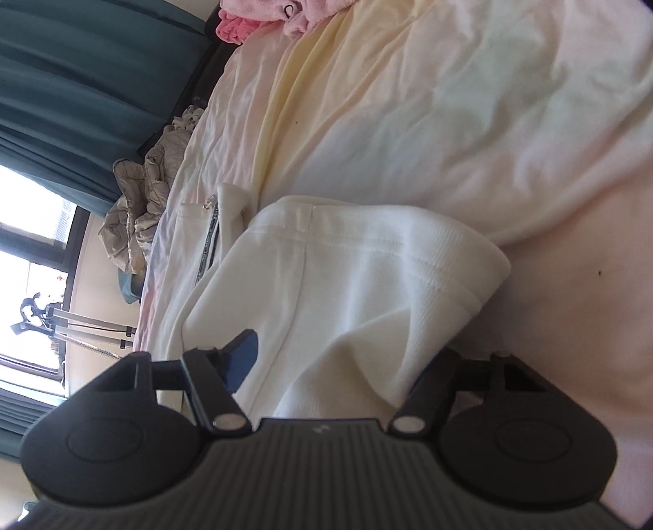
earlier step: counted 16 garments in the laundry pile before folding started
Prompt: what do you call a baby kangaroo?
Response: a joey

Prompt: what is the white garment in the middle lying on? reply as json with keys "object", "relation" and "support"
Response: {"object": "white garment", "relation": "on", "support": "bed"}

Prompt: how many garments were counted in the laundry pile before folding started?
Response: 16 garments were counted.

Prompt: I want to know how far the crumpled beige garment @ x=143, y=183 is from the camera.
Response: 1.025 m

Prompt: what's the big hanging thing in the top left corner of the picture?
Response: it's a curtain.

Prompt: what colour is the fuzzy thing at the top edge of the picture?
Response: it's pink.

